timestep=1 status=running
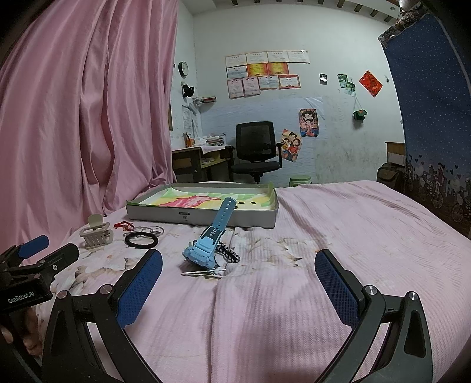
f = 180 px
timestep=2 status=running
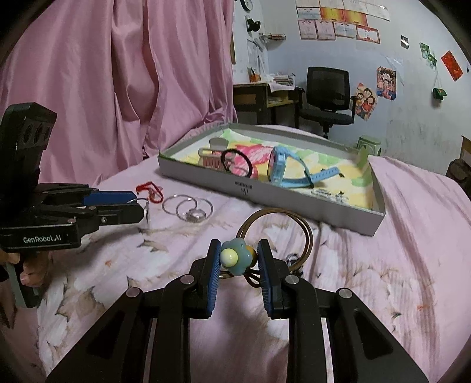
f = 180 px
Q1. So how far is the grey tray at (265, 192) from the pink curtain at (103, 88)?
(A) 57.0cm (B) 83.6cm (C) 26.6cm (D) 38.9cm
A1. (A)

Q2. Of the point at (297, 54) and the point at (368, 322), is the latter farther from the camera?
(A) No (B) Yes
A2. (A)

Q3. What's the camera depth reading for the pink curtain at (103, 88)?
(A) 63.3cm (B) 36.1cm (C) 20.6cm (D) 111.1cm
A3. (B)

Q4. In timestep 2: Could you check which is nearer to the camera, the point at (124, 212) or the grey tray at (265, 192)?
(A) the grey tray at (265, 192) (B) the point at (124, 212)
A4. (B)

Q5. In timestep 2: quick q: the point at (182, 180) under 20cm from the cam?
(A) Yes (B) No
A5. (B)

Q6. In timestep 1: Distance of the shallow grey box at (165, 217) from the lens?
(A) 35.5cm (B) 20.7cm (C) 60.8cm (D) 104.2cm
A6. (A)

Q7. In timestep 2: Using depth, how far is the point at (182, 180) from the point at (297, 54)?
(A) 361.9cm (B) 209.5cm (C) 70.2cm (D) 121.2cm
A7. (B)

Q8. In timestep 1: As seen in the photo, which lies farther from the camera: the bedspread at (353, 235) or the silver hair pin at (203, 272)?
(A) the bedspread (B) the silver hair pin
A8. (A)

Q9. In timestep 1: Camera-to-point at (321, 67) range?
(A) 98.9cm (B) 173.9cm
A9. (B)

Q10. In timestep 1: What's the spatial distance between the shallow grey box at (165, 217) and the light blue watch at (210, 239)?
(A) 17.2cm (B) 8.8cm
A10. (A)

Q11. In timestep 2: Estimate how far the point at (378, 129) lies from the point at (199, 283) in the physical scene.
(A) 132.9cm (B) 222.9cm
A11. (B)

